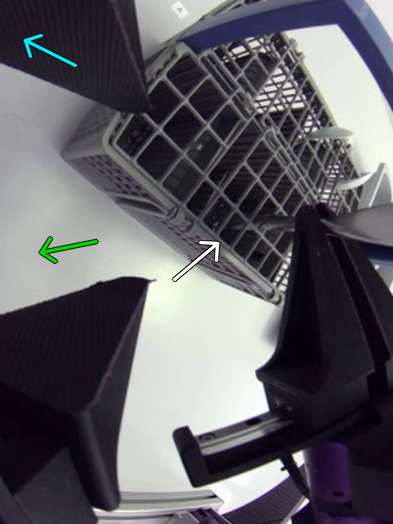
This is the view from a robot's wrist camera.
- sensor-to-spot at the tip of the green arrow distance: 8.9in
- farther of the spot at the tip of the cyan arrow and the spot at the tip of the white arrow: the spot at the tip of the white arrow
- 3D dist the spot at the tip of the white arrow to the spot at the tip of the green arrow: 5.7in
